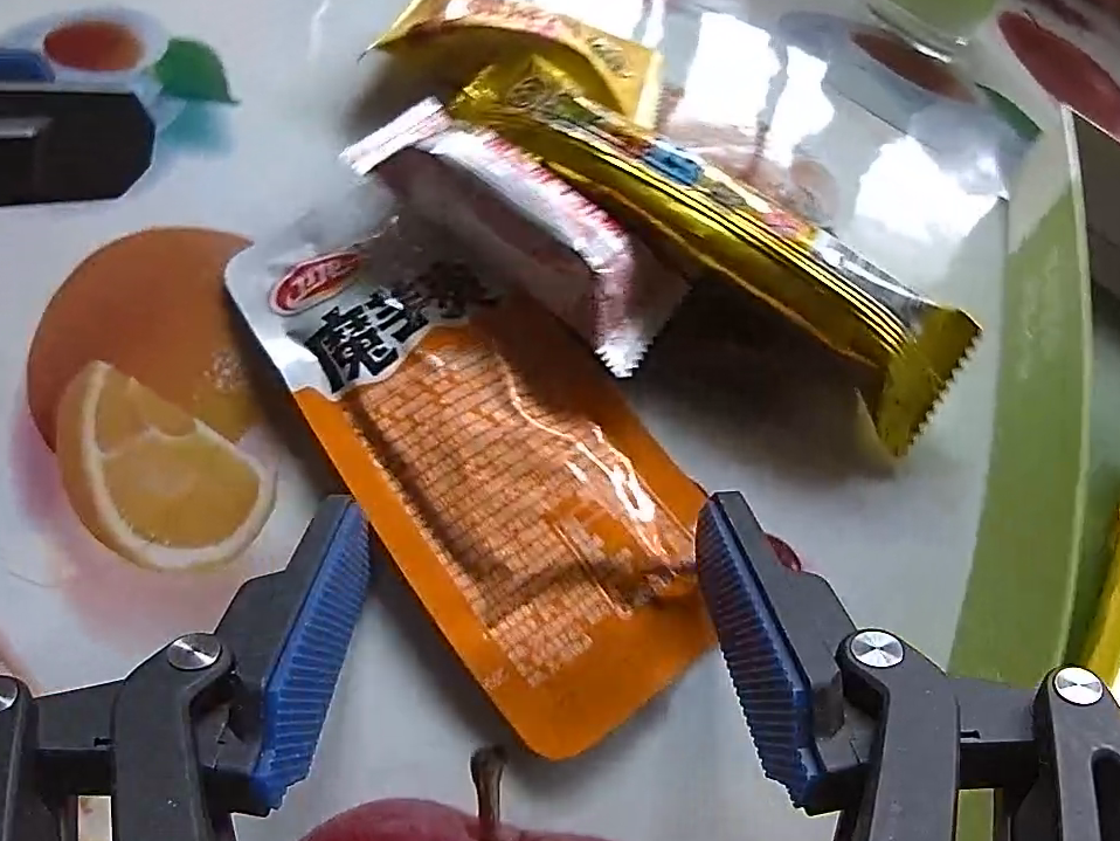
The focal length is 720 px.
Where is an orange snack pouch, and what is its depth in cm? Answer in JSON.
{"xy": [500, 468], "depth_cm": 12.4}
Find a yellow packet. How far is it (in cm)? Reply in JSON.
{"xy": [455, 30], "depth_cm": 17.3}
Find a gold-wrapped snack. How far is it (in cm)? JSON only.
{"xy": [720, 226], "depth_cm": 14.0}
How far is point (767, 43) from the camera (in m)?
0.217
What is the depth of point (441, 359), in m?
0.135
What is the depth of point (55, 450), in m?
0.124
